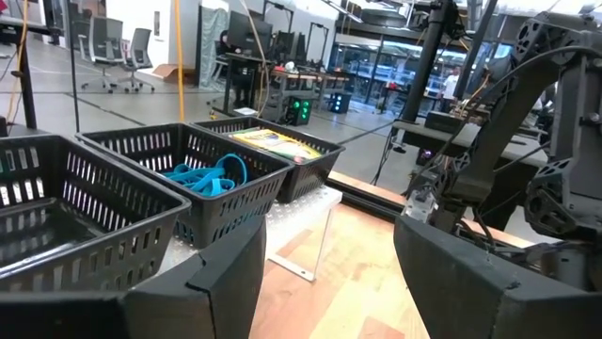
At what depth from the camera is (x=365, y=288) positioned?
1.410 ft

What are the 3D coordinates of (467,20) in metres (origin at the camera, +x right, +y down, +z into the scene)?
(0.562, -0.522, 1.035)

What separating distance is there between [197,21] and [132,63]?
136.9cm

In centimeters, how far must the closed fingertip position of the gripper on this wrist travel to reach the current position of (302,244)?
40.7

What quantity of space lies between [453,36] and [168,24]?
564.9 cm

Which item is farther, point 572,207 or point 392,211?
point 392,211

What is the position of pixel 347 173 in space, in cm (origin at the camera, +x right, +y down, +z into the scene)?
(48.8, 1.3, 337.5)

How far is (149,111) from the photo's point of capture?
408.2cm

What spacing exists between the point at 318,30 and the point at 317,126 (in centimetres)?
173.7

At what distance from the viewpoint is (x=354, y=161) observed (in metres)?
3.848

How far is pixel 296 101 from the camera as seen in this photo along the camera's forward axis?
4.908 meters

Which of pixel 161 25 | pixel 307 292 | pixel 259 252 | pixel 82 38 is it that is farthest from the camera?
pixel 161 25

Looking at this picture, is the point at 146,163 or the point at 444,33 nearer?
the point at 146,163

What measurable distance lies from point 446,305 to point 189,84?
6.256 metres

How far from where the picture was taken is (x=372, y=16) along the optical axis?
17.806ft

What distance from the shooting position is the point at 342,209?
0.651 meters

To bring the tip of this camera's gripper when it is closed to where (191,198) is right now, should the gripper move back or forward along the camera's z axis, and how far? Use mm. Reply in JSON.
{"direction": "forward", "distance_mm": 87}

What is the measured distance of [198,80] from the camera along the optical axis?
5.484 meters

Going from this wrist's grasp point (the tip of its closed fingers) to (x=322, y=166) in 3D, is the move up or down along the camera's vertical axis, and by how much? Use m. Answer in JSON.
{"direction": "up", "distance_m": 0.026}

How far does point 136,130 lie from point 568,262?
42.9 centimetres

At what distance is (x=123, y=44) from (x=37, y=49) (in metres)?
1.182

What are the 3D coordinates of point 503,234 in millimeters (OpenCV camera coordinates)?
(449, 138, 676)

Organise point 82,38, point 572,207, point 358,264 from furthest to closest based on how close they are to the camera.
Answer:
point 82,38, point 358,264, point 572,207

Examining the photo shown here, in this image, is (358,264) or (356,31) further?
(356,31)

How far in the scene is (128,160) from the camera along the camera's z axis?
221 mm

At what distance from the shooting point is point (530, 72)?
1.388 feet

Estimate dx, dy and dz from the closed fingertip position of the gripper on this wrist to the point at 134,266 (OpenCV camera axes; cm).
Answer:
(-10.6, 3.5, 6.3)
